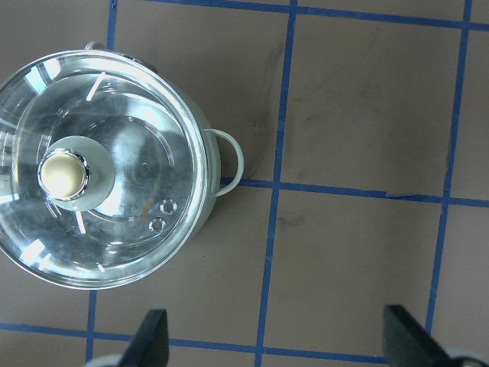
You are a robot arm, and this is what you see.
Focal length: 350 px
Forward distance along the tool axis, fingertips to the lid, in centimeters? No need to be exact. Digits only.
17

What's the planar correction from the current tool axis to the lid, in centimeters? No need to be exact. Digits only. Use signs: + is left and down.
14, -6

